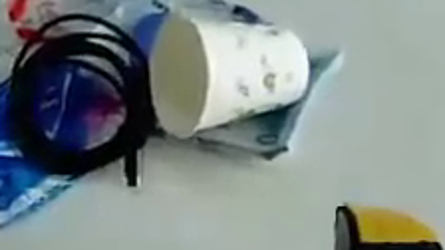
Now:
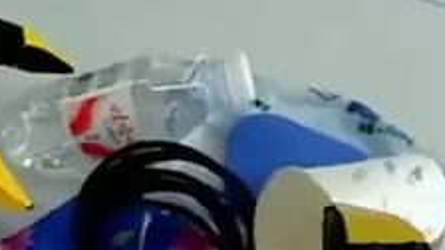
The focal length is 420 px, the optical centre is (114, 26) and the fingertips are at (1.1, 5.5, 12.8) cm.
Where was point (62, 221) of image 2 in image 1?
[0, 94]
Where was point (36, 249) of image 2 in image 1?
out of view
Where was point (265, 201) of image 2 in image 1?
[156, 52]
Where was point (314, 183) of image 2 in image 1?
[196, 31]
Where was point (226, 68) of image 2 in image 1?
out of view
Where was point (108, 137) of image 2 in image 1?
[38, 20]
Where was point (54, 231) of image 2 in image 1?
out of view
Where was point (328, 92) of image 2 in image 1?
out of view
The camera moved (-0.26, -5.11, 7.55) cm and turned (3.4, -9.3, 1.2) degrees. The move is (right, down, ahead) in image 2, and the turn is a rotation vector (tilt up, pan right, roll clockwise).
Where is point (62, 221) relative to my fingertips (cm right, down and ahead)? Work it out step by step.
Match in image 1: (0, 94)
Lens distortion: too large to triangulate
Depth by eye ≈ 24.5 cm
Right of the camera ≈ -3.3 cm
Down from the camera ≈ 12.4 cm
From the fingertips = (right, down, depth) - fingertips = (-3.3, 12.4, 24.5) - (1.1, 5.5, 12.8) = (-4.4, 6.9, 11.7) cm
Is that point where the fingertips would close? no
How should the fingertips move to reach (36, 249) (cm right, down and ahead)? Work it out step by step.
Match in image 1: out of view, so can't triangulate
Depth by eye ≈ 23.3 cm
Right of the camera ≈ -4.9 cm
Down from the camera ≈ 14.0 cm
From the fingertips = (right, down, depth) - fingertips = (-4.9, 14.0, 23.3) - (1.1, 5.5, 12.8) = (-6.0, 8.5, 10.5) cm
Is that point where the fingertips would close? no
